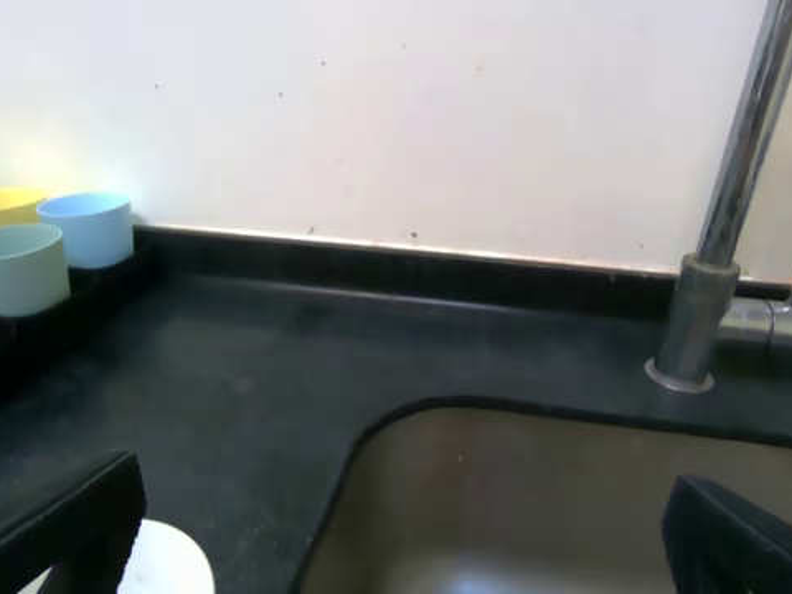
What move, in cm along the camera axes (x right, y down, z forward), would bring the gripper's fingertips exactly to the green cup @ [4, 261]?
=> [-28.7, -6.0, 28.5]
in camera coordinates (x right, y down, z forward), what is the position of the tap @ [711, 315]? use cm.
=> [21.8, 1.0, 38.0]
